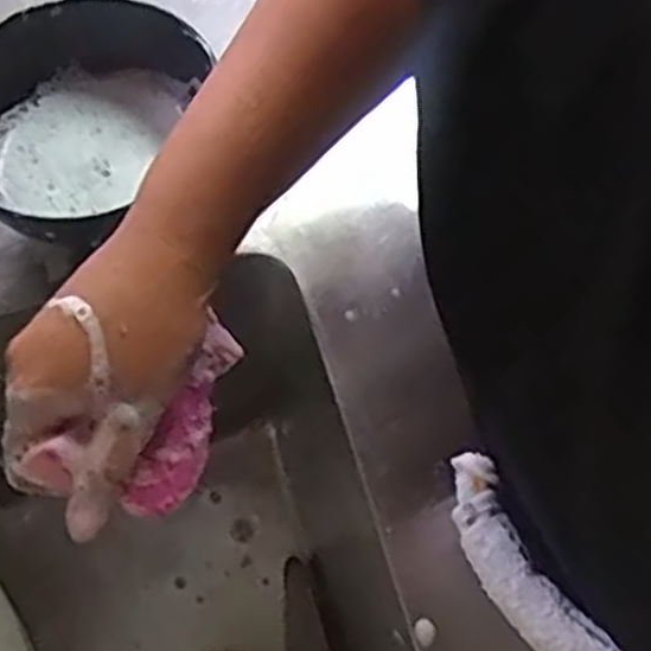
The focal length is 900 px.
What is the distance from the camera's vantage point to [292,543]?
742 mm

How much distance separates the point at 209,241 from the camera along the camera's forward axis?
1.227 ft

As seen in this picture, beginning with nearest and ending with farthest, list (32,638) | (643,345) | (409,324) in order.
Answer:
(643,345) < (409,324) < (32,638)

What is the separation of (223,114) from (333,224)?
0.528 feet

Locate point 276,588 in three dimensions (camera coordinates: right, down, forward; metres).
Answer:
(-0.037, 0.201, 0.722)

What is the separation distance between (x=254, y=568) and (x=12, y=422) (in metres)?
0.39

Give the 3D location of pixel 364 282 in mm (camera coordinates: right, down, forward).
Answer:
(22, -25, 506)

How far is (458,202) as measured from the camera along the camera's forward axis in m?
0.28

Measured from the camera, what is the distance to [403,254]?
514mm

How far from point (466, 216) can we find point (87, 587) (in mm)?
540

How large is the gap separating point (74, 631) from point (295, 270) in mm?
361

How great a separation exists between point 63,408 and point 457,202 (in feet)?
0.63

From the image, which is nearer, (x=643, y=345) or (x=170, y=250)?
(x=643, y=345)

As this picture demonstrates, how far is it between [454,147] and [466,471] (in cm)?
16.5

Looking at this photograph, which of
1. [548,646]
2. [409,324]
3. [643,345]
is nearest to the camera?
[643,345]

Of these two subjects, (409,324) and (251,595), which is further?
(251,595)

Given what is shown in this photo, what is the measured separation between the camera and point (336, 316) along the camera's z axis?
49.9 centimetres

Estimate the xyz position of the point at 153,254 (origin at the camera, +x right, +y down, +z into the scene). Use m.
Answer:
(-0.071, -0.030, 0.372)

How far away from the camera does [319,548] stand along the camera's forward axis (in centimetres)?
71.0

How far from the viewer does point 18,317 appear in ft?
1.63

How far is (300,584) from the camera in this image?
0.70 m

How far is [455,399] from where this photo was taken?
481 millimetres

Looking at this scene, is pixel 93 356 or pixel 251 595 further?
pixel 251 595
